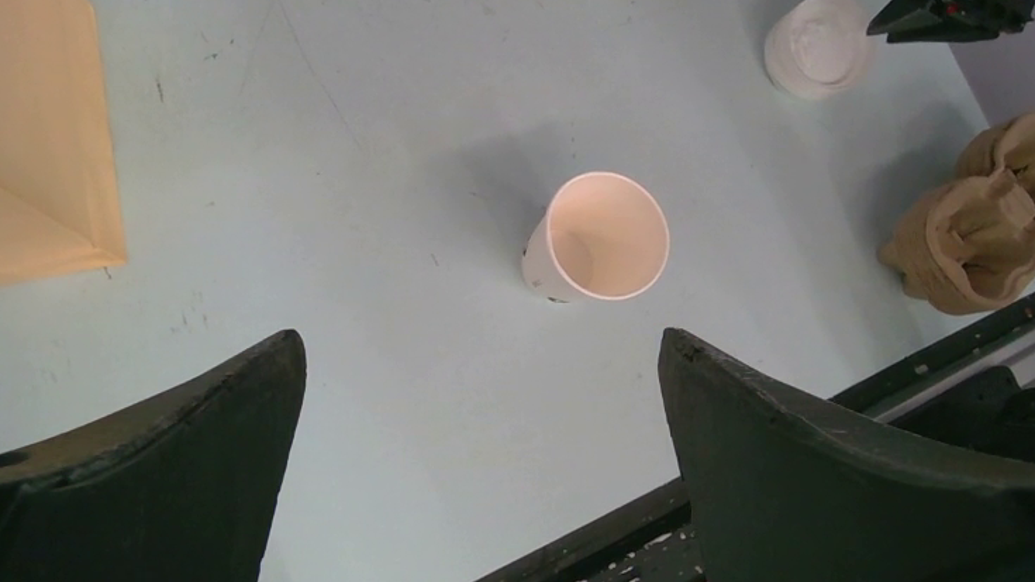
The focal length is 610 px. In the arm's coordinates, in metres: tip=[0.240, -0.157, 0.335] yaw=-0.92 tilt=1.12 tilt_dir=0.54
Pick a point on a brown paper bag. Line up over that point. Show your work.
Brown paper bag: at (0, 166)
Spot straight below the gripper: (390, 387)
Gap right in the picture ~ -0.193 m
Gap up in the picture ~ 0.093 m
Picture right, in the arm's axes = (cos(yaw), sin(yaw)) = (cos(-0.92), sin(-0.92)) = (0.606, -0.796)
Picture up, in the arm's axes = (-sin(yaw), cos(yaw)) = (0.796, 0.606)
Move = gap right * picture right + gap up * picture up = -0.193 * (0.606, -0.796) + 0.093 * (0.796, 0.606) = (-0.043, 0.210) m
Goal = tip + move = (0.240, -0.157) + (-0.043, 0.210) = (0.197, 0.053) m
Distance to move = sqrt((-0.043)**2 + 0.210**2) = 0.214 m
Lined up before moving (within 0.02 m)? 0.214 >= 0.02, so no
